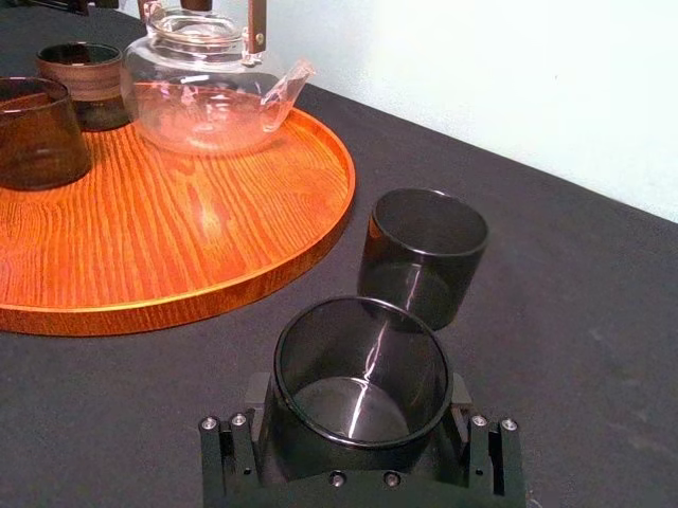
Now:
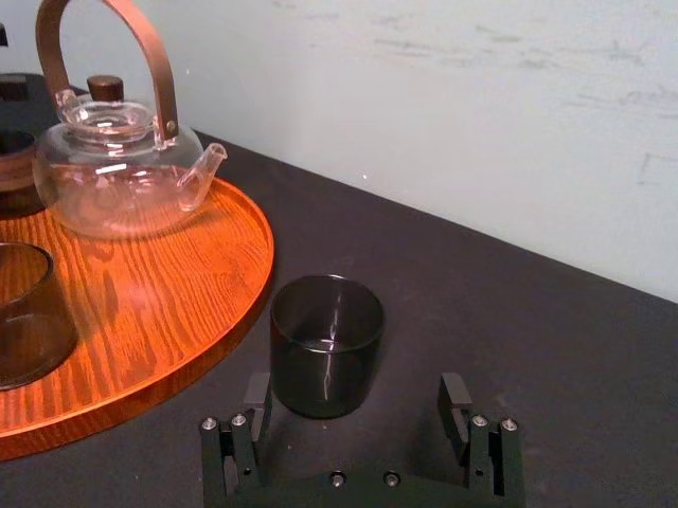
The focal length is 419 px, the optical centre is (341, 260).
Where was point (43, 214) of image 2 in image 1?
[127, 128]
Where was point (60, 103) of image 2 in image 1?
[148, 14]
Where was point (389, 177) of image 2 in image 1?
[466, 117]
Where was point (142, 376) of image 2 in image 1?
[233, 275]
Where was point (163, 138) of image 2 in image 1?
[251, 51]
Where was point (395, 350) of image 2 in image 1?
[481, 278]
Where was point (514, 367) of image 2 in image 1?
[606, 305]
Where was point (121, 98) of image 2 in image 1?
[209, 10]
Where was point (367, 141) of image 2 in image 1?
[446, 78]
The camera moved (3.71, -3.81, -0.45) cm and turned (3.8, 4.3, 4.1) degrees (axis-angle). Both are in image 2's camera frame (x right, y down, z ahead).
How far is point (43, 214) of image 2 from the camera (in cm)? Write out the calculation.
Same point in image 1: (127, 128)
Lens distortion: small
With the camera's turn undone = (127, 128) rotated by (-3.8, -4.3, -4.1) degrees = (82, 170)
Disparity in y = 170 - 214 = -44 px
Pixels from centre = 170 - 260 = -90 px
Depth = (focal length · move down - pixels from centre · move ahead) / disparity = (419 · (-3.81) - (-90) · (-0.45)) / (-44) = (-1596.39 - 40.5) / (-44) = -1636.89 / (-44) = 37.2 cm
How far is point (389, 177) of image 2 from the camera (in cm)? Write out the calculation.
Same point in image 1: (466, 117)
Lens distortion: small
With the camera's turn undone = (466, 117) rotated by (-3.8, -4.3, -4.1) degrees = (421, 143)
Disparity in y = 143 - 177 = -34 px
Pixels from centre = 143 - 260 = -117 px
Depth = (focal length · move down - pixels from centre · move ahead) / disparity = (419 · (-3.81) - (-117) · (-0.45)) / (-34) = (-1596.39 - 52.65) / (-34) = -1649.04 / (-34) = 48.5 cm
